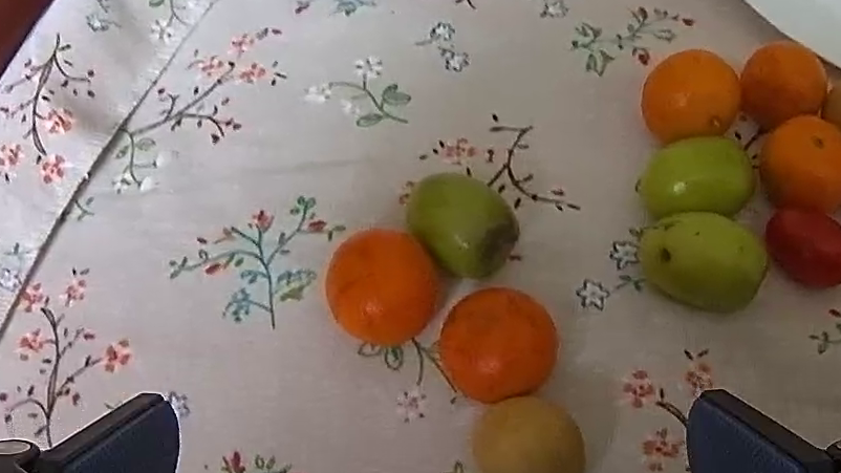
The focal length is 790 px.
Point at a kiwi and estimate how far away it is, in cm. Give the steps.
Pixel: (529, 452)
Edge pixels: (476, 468), (583, 438)
Apparent size = sqrt((583 - 476)^2 + (468 - 438)^2) = 111 px
Actual size ≈ 2.8 cm
Depth = focal length * actual size / apparent size = 790 * 2.8 / 111 = 19.9 cm
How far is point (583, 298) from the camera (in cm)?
22.9
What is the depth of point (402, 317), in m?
0.213
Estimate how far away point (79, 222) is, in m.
0.267
